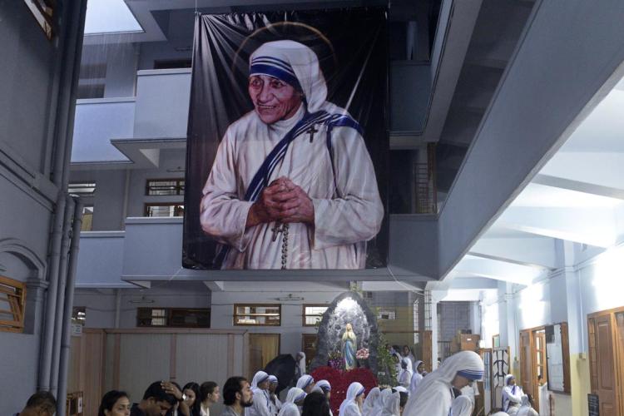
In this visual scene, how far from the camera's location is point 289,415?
7945 millimetres

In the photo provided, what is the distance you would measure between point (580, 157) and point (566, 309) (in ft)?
17.9

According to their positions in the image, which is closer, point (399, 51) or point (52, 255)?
point (52, 255)

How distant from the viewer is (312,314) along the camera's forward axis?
17.9 meters

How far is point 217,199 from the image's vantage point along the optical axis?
1345cm

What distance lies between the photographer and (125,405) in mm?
4859

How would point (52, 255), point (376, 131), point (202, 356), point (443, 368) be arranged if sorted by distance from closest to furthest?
point (443, 368), point (52, 255), point (376, 131), point (202, 356)

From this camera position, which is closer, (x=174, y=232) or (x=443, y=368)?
(x=443, y=368)

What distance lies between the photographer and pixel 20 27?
324 inches

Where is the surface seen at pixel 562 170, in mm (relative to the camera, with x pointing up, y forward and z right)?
(323, 6246, 2182)

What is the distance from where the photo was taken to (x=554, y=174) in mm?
6238

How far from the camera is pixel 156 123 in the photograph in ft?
48.4

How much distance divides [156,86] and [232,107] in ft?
6.92

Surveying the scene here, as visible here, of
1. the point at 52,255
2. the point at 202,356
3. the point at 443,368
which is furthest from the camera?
the point at 202,356

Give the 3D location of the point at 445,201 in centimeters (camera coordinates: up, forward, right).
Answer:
(10, 1164, 217)

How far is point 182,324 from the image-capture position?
59.1 feet

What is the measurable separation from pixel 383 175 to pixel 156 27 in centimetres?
699

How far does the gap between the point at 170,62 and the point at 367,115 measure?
21.7 feet

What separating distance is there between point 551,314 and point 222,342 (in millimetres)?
7177

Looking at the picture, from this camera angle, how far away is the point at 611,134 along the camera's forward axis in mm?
5781

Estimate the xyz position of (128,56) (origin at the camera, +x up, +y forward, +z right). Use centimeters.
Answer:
(375, 1780, -456)

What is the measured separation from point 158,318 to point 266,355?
2.90 meters

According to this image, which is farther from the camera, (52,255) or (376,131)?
(376,131)
